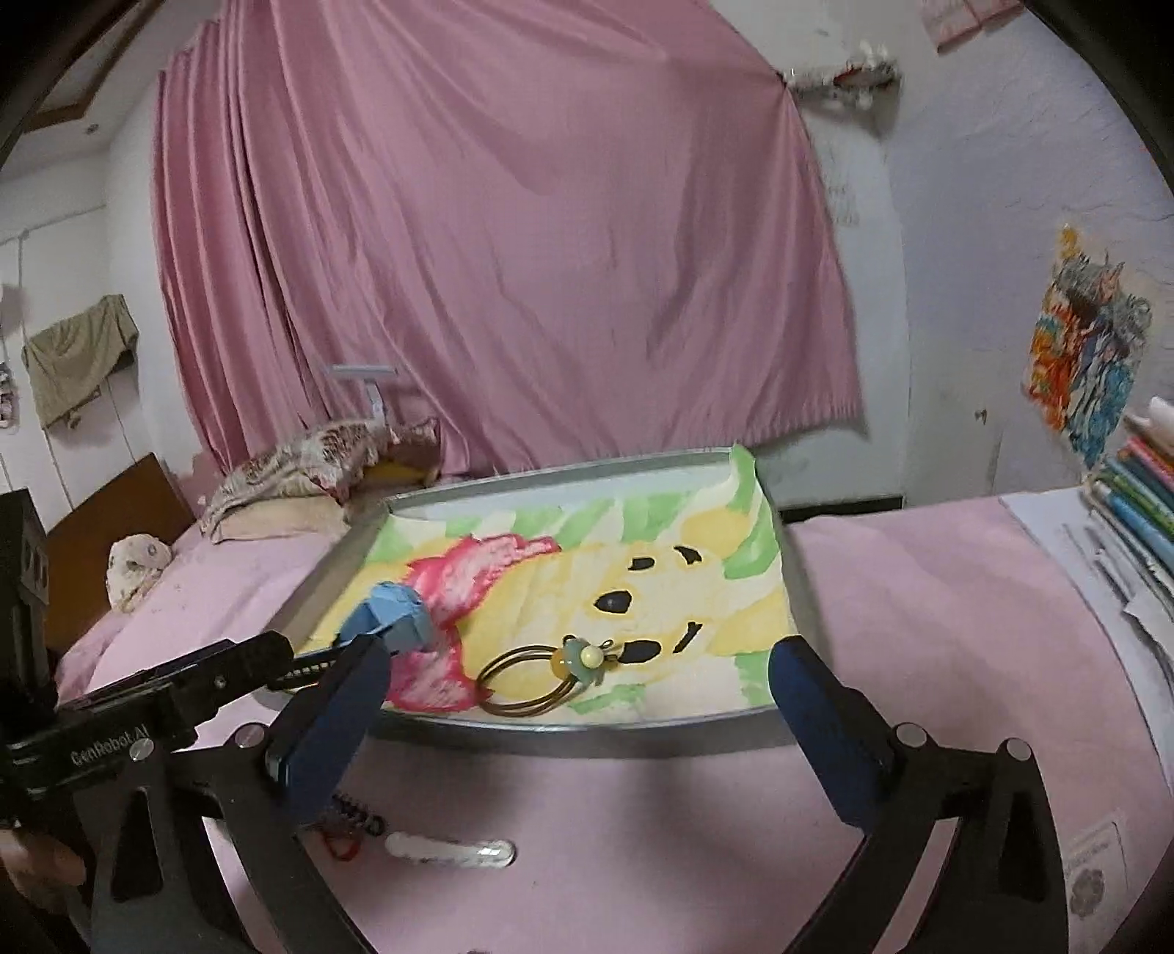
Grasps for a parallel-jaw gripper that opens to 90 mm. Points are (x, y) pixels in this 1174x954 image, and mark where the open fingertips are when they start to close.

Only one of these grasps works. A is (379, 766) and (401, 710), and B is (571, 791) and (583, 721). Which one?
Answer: B

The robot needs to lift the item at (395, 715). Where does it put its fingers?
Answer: [[538, 793], [556, 718]]

